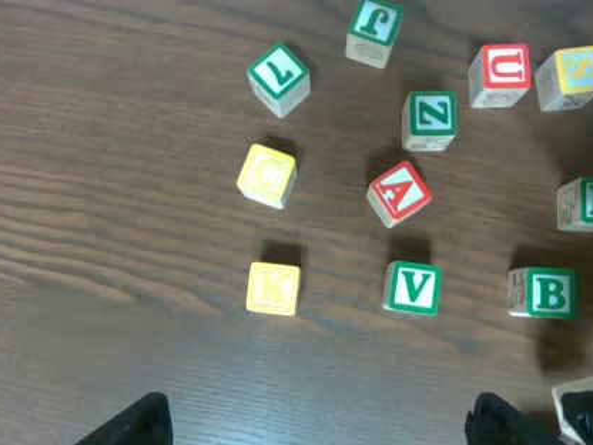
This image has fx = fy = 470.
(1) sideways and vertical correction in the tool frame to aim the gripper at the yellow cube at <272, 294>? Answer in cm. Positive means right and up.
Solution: [-2.6, -7.3]
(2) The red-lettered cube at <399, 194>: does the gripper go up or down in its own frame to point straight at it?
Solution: down
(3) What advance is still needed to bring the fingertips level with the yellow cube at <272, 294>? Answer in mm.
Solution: 174
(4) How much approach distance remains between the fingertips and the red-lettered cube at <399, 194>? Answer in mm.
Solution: 206
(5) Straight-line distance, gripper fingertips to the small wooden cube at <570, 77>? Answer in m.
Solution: 0.299
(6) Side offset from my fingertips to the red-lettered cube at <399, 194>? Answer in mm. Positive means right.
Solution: 53
